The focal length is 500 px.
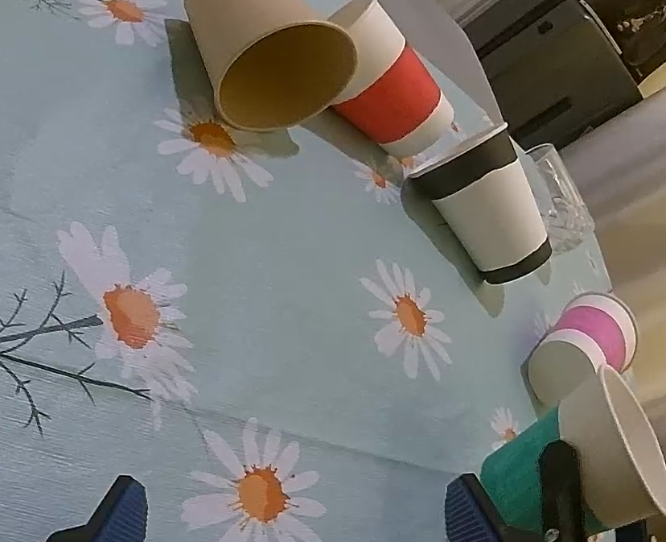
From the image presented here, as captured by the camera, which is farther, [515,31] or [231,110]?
[515,31]

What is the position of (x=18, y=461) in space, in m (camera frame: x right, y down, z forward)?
(-0.087, 0.050, 0.110)

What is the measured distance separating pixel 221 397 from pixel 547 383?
245 mm

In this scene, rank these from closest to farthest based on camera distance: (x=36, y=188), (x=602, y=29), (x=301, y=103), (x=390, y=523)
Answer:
(x=36, y=188), (x=390, y=523), (x=301, y=103), (x=602, y=29)

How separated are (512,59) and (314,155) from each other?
102.7 cm

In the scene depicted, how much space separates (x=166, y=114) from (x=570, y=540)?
0.801 feet

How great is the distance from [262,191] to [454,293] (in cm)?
14.1

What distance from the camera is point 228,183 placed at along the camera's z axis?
0.215 m

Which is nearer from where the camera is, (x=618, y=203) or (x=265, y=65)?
(x=265, y=65)

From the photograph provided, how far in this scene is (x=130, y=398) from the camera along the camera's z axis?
0.142m

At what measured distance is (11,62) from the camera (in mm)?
165

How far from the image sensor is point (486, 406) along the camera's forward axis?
27.5 centimetres

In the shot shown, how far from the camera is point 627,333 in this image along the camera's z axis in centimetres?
33.4

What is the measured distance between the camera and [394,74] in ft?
0.885

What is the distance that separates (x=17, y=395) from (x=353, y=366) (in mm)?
139

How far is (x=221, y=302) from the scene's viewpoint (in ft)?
0.601

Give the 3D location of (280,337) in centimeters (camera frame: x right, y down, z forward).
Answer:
(-2.1, 2.6, 19.4)

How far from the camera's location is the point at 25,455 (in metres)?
0.112

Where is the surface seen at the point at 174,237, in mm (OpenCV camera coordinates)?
(-60, -14, 183)

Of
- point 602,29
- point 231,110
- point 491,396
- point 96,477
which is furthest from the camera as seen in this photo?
point 602,29

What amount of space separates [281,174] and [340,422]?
0.401 ft

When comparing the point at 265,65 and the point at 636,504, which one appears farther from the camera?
the point at 265,65

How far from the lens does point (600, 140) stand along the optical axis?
44.64 inches
